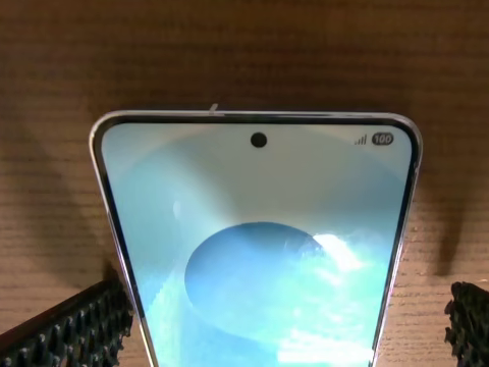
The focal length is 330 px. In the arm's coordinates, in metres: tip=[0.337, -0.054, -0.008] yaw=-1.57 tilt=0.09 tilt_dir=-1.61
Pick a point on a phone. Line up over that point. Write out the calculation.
Phone: pixel (258, 245)
Going straight down, the gripper lands at: (289, 301)
Gap right in the picture ≈ -0.009 m
Gap up in the picture ≈ 0.024 m
Picture right, in the arm's axes = (cos(yaw), sin(yaw)) = (cos(-1.57), sin(-1.57)) = (0.001, -1.000)
Picture up, in the arm's axes = (-sin(yaw), cos(yaw)) = (1.000, 0.001)
Move = gap right * picture right + gap up * picture up = -0.009 * (0.001, -1.000) + 0.024 * (1.000, 0.001) = (0.024, 0.009) m
New position = tip + move = (0.337, -0.054) + (0.024, 0.009) = (0.361, -0.045) m
Length of the move = sqrt(0.024^2 + 0.009^2) = 0.026 m
Lined up before moving (within 0.02 m)? 0.026 >= 0.02, so no
